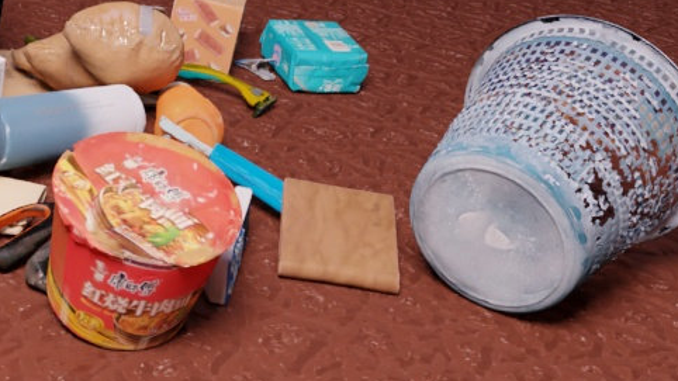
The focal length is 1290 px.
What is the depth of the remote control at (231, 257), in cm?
104.7
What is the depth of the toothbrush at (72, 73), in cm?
139.1
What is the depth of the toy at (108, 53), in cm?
130.0
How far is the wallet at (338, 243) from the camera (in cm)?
109.4
